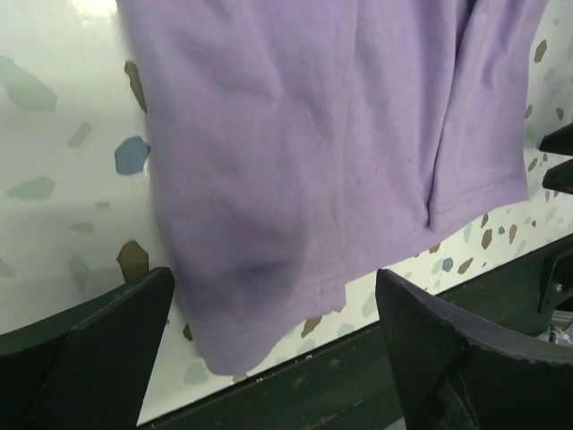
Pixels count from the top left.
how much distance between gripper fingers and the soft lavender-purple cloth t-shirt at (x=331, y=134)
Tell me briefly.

Looks like 78 mm.

